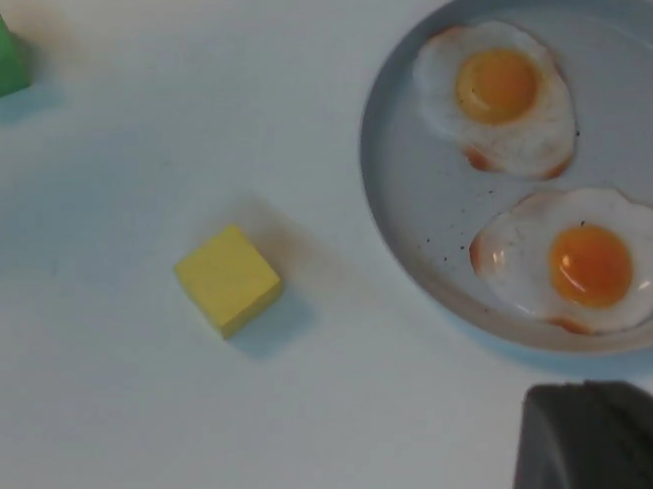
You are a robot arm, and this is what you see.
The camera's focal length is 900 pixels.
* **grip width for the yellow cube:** 0.035 meters.
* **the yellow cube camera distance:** 0.397 meters.
